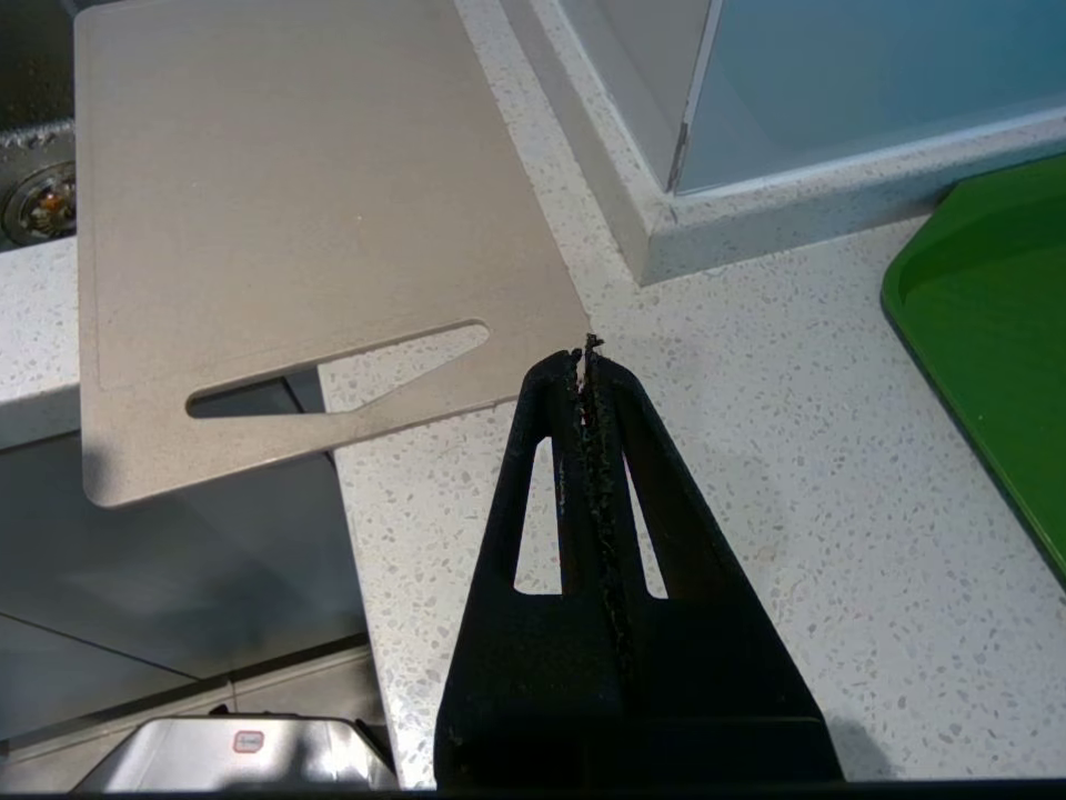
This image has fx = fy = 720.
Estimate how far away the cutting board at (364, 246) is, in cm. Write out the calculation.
Actual size ≈ 25.5 cm
Opposite edges: (79, 253), (554, 243)
Size in the image = √((554 − 79)² + (253 − 243)²) = 475 px
Distance = focal length × actual size ÷ size in the image = 720 × 25.5 ÷ 475 = 38.7 cm
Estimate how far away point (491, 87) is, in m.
0.422
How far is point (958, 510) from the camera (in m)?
0.310
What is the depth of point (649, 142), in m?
0.325
